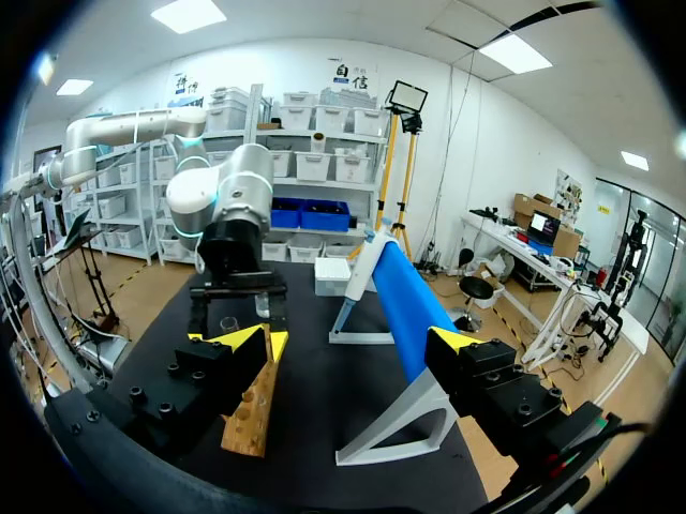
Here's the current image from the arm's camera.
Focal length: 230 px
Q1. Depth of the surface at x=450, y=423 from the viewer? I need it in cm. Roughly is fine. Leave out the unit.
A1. 18

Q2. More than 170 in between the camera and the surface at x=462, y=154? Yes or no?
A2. No

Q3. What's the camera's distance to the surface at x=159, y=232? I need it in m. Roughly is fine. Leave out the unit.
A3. 1.91

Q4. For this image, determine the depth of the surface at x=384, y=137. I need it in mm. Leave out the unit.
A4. 1742

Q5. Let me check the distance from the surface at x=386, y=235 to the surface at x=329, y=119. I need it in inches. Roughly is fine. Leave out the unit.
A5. 67

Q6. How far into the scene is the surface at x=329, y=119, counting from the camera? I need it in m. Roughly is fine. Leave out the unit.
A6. 1.65

